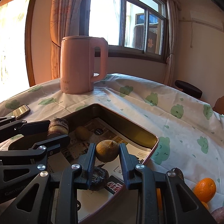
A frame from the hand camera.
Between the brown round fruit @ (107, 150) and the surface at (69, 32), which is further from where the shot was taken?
The surface at (69, 32)
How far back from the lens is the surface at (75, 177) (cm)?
About 6.4 cm
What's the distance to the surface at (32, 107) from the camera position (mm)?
About 276 mm
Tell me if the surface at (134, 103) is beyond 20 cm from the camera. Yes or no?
Yes
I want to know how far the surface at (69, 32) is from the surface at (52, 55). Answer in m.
About 0.258 m
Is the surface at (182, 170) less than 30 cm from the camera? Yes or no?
Yes
